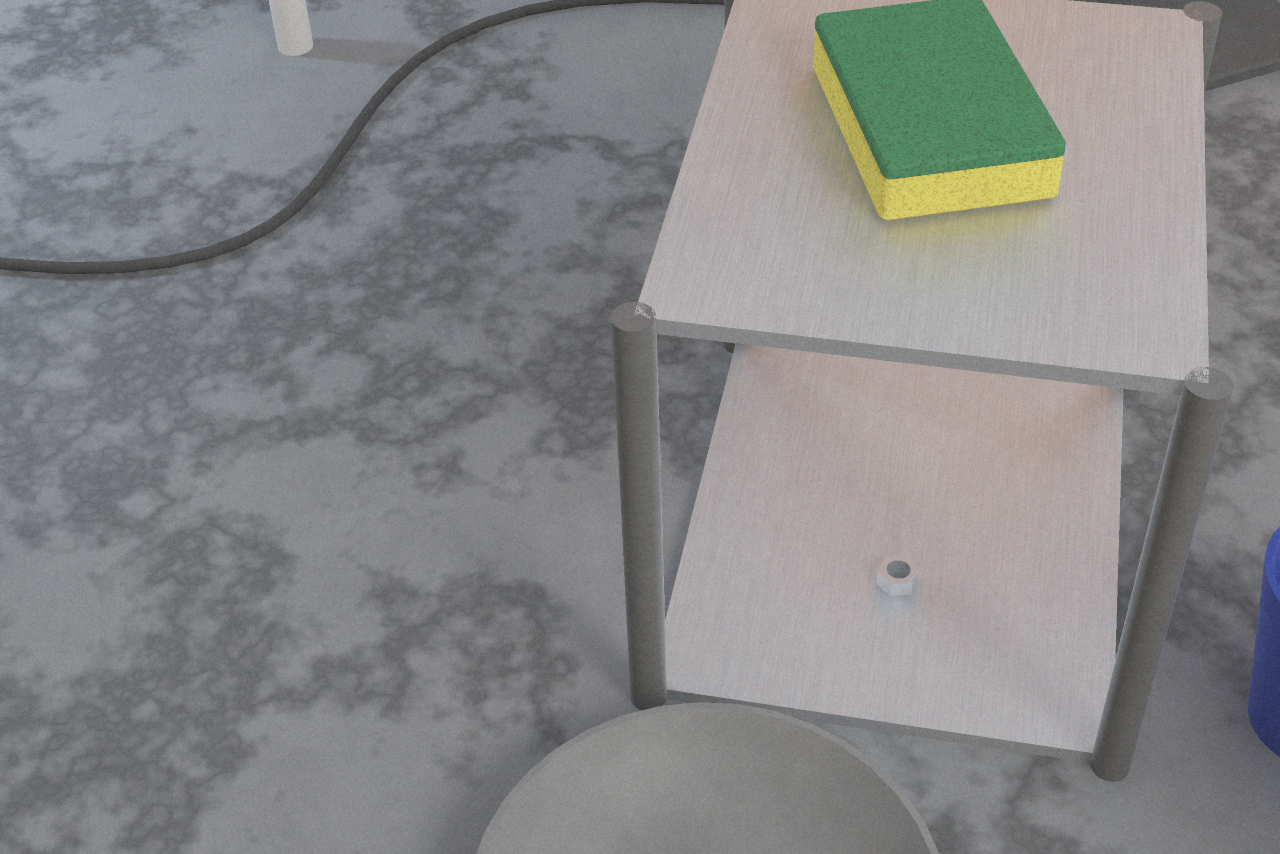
Camera distance of the surface at (x=136, y=378)?
Options: 930 millimeters | 484 millimeters

930 millimeters

Compute the norm of the vector from the sponge at pixel (x=936, y=108) to the nut at pixel (x=897, y=567).
Options: 229 millimeters | 442 millimeters

229 millimeters

How far from the camera would you say the sponge at pixel (x=936, y=108) is?
Options: 668 millimeters | 2244 millimeters | 1224 millimeters | 4111 millimeters

668 millimeters

